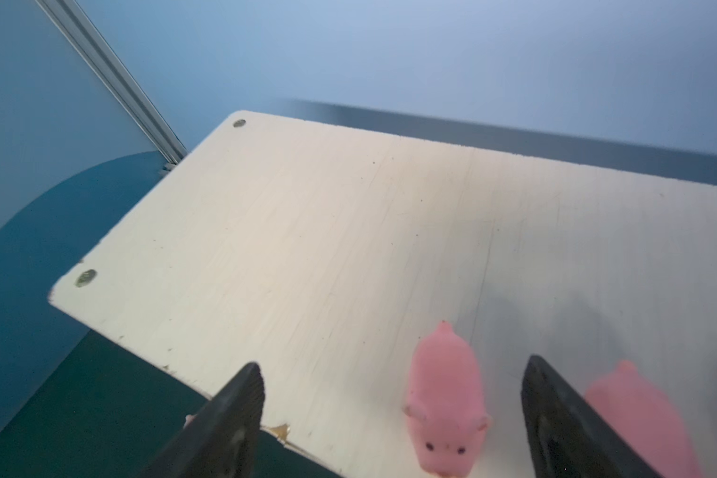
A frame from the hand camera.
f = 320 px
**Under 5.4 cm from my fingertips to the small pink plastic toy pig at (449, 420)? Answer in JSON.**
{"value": true}

